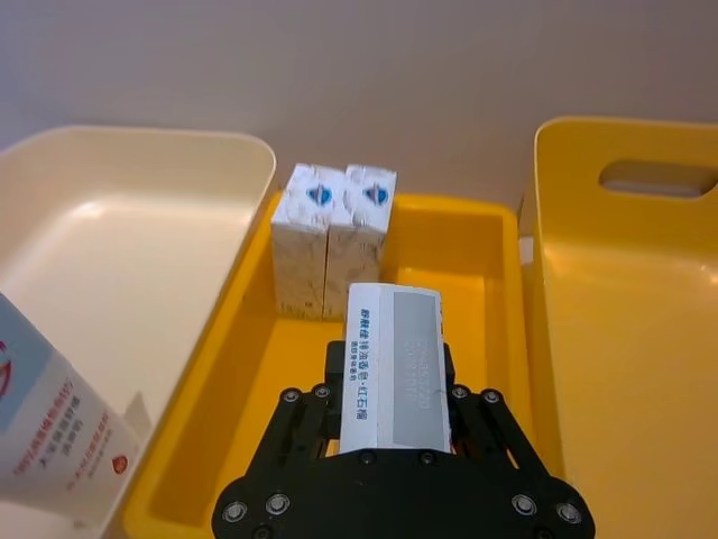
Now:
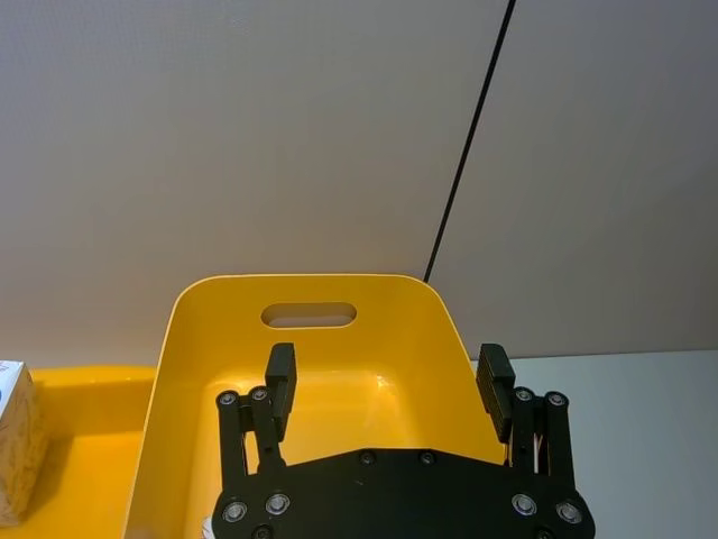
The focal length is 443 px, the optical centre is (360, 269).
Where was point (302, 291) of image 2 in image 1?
[663, 145]
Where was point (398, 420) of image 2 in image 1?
out of view
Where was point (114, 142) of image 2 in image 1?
out of view
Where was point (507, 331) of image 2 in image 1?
out of view
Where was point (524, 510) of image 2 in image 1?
on the gripper
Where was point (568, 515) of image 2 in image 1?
on the gripper
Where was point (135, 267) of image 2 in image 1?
[490, 103]
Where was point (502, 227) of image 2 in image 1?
out of view
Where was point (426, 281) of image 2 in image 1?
out of view
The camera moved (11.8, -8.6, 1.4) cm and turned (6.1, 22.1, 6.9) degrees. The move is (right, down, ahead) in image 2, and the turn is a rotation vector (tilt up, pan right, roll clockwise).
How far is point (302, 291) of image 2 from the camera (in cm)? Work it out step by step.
In image 1: (663, 145)
Lens distortion: small
Corrected for the turn = (663, 145) rotated by (-6.1, -22.1, -6.9) degrees = (442, 189)
Shift in x = 442 - 302 = 140 px
Pixels from centre = 442 - 360 = 82 px
Depth = (focal length * move right - pixels from centre * move ahead) / shift = (443 * 11.8 - 82 * 1.4) / 140 = (5227.4 - 114.8) / 140 = 5112.6 / 140 = 36.5 cm
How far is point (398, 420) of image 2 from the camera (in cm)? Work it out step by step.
In image 1: out of view, so can't triangulate
Depth by eye ~ 40.0 cm
